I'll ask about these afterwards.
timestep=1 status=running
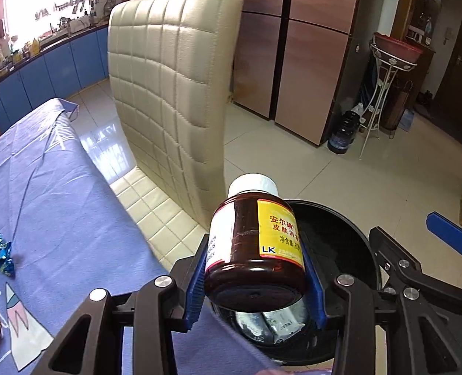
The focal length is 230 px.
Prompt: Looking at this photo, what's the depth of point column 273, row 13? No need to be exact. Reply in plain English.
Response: The depth is 105cm.

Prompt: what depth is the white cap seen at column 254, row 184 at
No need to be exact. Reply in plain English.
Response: Maybe 12cm.

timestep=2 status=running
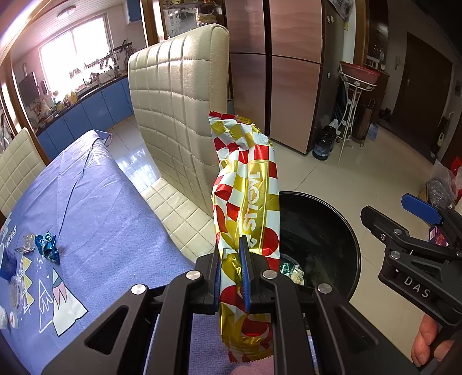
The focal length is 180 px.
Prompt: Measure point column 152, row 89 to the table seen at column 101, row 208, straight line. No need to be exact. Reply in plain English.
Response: My estimate is 31cm.

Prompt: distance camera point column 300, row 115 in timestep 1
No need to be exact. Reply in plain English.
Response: Estimated at 139cm.

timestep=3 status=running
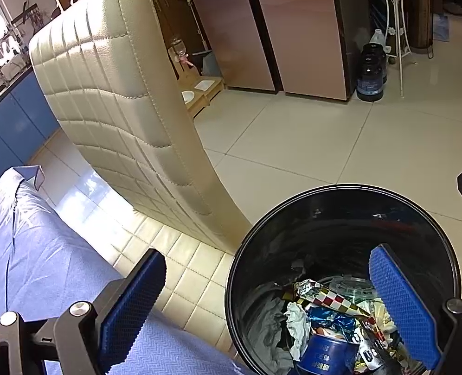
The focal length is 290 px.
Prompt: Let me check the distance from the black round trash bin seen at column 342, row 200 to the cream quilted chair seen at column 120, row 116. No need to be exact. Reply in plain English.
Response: Straight line: 28cm.

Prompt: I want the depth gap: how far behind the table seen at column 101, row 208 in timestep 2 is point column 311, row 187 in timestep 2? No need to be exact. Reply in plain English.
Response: Roughly 96cm.

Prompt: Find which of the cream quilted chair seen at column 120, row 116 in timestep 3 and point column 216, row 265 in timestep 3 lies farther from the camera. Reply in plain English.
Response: It would be point column 216, row 265 in timestep 3.

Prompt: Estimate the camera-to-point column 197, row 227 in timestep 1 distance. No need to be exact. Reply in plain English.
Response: About 56cm from the camera.

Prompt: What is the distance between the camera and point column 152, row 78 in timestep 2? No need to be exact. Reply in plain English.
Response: I'd say 32cm.

